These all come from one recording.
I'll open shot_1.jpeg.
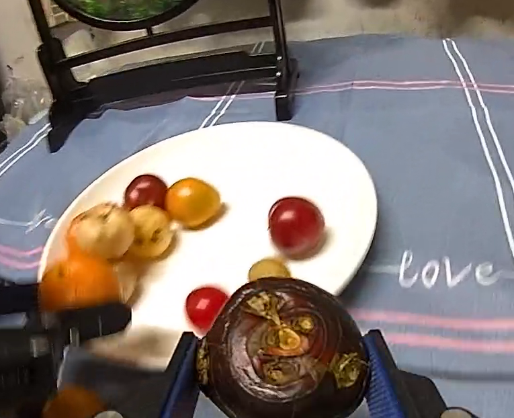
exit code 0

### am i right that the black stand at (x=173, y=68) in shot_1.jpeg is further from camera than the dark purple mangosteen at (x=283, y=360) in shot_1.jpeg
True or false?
True.

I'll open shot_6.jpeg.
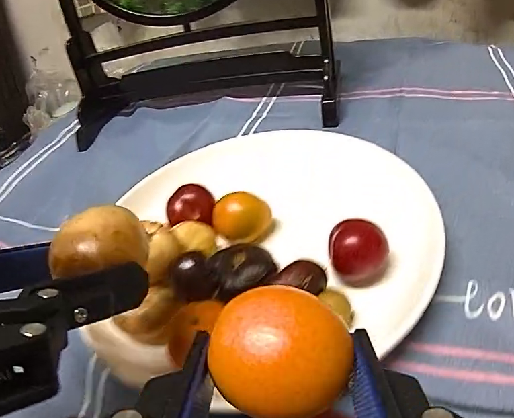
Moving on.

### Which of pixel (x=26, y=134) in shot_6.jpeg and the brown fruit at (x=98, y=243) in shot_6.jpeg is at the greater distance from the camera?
pixel (x=26, y=134) in shot_6.jpeg

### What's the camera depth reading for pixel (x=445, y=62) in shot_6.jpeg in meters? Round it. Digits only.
0.49

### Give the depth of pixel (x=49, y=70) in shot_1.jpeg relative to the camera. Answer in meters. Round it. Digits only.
0.54

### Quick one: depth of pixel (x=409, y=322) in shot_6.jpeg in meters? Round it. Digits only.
0.19

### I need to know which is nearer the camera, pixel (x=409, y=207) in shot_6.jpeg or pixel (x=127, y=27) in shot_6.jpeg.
pixel (x=409, y=207) in shot_6.jpeg

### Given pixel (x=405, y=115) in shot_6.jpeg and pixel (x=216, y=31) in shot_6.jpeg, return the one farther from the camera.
pixel (x=216, y=31) in shot_6.jpeg

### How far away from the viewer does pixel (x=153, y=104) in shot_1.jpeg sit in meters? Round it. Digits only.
0.57

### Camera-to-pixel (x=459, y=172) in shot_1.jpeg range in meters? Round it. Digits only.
0.31

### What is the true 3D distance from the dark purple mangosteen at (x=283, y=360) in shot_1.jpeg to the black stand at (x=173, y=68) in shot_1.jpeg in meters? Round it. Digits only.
0.51

